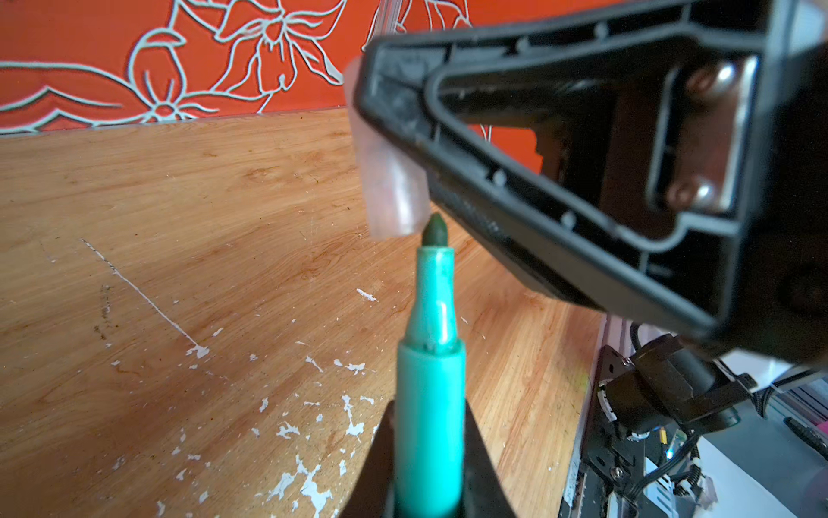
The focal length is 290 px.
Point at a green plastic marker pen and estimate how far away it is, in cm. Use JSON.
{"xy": [432, 317], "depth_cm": 5.7}
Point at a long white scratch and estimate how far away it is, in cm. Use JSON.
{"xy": [93, 249], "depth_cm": 29.4}
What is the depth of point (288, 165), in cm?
49.3
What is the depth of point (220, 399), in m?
0.251
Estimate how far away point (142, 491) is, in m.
0.202
